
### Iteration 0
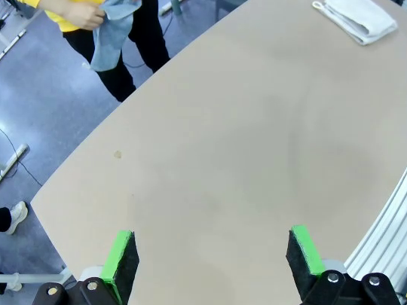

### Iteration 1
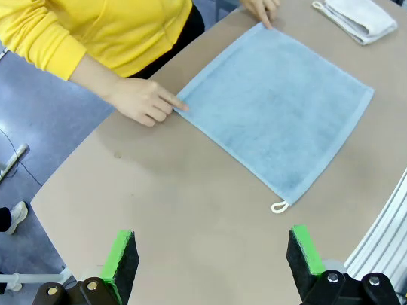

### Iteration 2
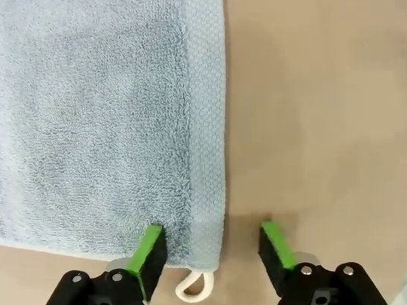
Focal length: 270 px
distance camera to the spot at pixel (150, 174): 13.8cm
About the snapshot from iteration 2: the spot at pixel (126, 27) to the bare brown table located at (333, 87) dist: 10.6cm
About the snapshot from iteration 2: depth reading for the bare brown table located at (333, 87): 12.3cm
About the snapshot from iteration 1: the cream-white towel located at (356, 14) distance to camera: 61.1cm
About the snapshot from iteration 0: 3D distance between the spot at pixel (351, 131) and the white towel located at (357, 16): 35.8cm
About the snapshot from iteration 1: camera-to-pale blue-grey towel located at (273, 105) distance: 57.3cm
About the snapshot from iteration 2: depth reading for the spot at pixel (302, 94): 12.5cm
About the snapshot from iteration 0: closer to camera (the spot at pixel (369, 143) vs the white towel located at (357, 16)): the spot at pixel (369, 143)
